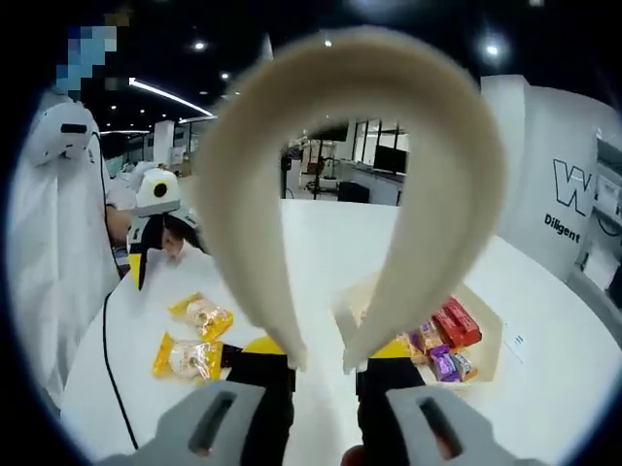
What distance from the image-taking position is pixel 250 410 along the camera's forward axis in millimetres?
41

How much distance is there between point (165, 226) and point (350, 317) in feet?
1.084

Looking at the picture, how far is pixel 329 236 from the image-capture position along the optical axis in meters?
0.452

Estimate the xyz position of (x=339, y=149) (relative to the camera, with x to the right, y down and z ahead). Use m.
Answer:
(0.423, -2.158, 4.442)

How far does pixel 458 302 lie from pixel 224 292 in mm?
322

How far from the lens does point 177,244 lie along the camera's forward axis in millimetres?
292

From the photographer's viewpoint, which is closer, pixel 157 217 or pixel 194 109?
pixel 157 217

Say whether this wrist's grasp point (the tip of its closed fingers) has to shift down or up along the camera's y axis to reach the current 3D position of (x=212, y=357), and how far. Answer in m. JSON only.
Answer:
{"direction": "down", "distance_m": 0.048}

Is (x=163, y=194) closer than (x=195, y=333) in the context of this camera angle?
No

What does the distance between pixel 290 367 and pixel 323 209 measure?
1.981ft

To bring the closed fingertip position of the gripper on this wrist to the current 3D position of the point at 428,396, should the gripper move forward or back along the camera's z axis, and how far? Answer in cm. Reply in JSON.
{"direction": "back", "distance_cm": 8.0}

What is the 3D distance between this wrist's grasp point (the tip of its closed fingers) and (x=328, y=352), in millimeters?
79

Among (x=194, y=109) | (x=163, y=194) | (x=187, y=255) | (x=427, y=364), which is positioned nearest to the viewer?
(x=427, y=364)

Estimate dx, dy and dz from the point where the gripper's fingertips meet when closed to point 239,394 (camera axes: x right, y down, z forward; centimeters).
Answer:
(-3.7, -0.7, -8.1)

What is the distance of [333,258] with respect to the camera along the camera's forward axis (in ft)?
1.187

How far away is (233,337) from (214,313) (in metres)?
0.036

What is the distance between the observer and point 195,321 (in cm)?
17.5

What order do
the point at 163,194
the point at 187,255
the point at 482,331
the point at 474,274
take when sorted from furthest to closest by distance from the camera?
the point at 474,274, the point at 187,255, the point at 163,194, the point at 482,331

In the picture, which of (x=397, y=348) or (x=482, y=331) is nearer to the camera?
(x=397, y=348)

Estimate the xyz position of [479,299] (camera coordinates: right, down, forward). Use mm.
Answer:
(225, 83, 220)

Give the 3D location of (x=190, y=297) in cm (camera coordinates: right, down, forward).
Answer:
(-16.4, 7.0, 21.2)

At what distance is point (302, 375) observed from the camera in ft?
0.511

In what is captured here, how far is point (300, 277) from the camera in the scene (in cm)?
30.0

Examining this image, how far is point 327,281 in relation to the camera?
0.977 ft

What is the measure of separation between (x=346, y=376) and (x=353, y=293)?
13.2 cm

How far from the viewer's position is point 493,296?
28.1cm

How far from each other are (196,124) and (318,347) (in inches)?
245.00
